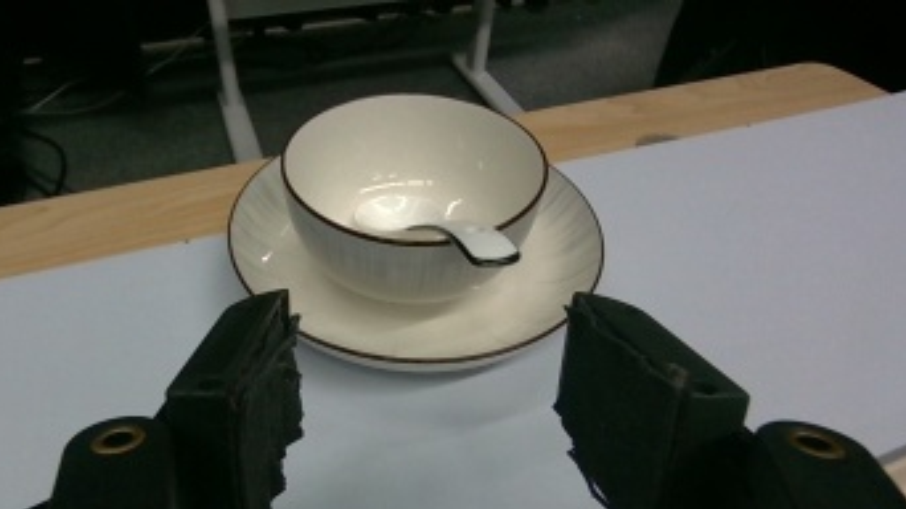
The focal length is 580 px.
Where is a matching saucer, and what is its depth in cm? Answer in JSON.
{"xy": [443, 338], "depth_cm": 26.3}
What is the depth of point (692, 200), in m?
0.349
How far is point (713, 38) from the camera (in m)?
1.304
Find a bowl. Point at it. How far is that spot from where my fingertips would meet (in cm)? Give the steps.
Where the fingertips would meet: pixel (428, 351), depth ≈ 11.2 cm
Bowl: pixel (401, 155), depth ≈ 29.1 cm
Forward = object depth - fingertip depth = 29.1 - 11.2 = 17.9 cm
Right of the fingertips ≈ 0.3 cm
Down from the fingertips ≈ -8.9 cm
Distance = √(forward² + right² + down²) = √(17.9² + 0.3² + (-8.9)²) = 20.0 cm
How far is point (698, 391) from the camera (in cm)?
7.4
